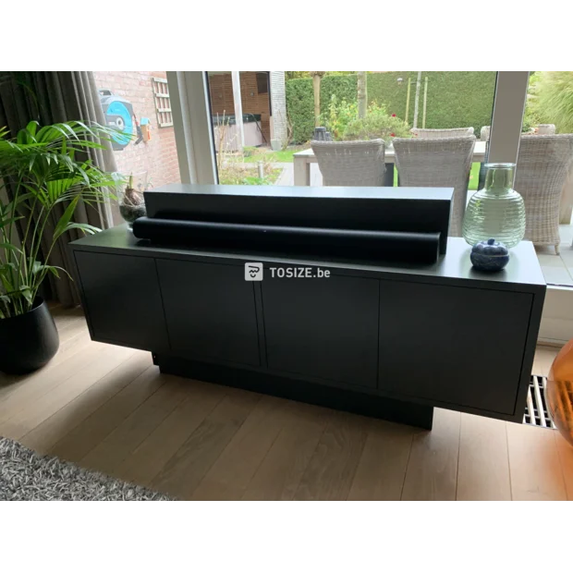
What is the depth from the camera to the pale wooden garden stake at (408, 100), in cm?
217.4
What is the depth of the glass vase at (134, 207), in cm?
212.5
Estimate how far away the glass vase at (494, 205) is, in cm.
166.1
